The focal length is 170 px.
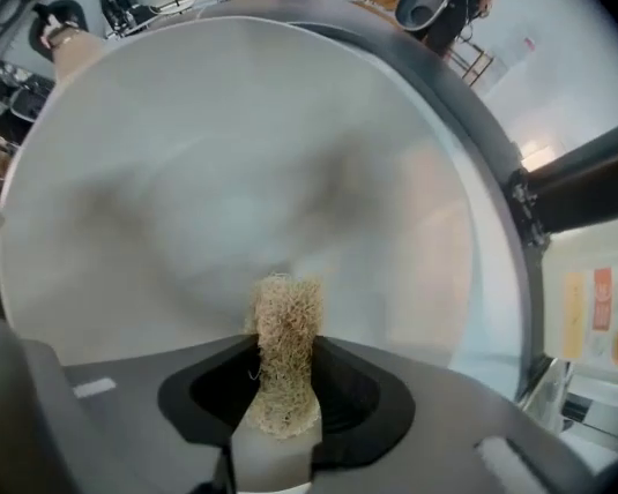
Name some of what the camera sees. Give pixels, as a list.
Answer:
- white pan wall [206,154]

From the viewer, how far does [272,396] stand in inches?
3.46

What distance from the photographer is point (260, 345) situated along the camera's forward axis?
0.091 metres

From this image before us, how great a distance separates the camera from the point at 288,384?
0.299 ft

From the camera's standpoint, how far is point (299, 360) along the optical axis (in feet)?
0.308

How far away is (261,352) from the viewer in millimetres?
91
